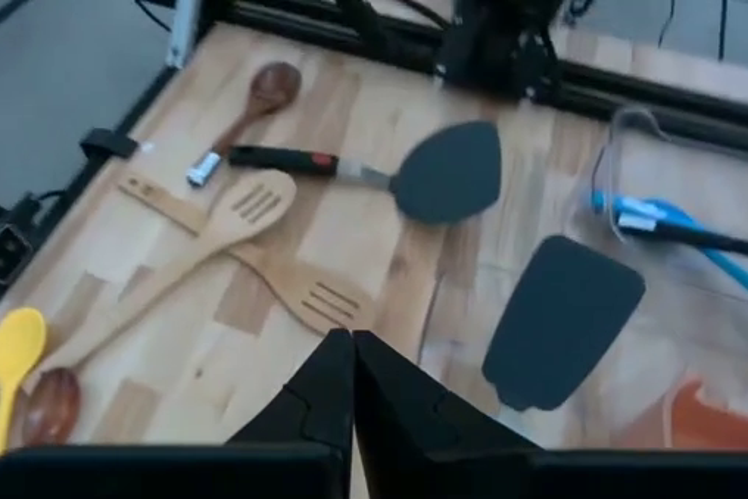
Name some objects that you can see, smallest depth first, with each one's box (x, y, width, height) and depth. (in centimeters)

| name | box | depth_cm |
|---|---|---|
| black spatula | [483, 236, 162, 200] | 32.8 |
| dark wooden spoon | [22, 368, 59, 78] | 37.2 |
| slotted wooden spatula | [119, 175, 256, 159] | 43.6 |
| black spatula | [228, 122, 273, 102] | 46.9 |
| slotted wooden spatula | [24, 171, 272, 219] | 47.7 |
| dark wooden spoon | [187, 62, 115, 125] | 56.0 |

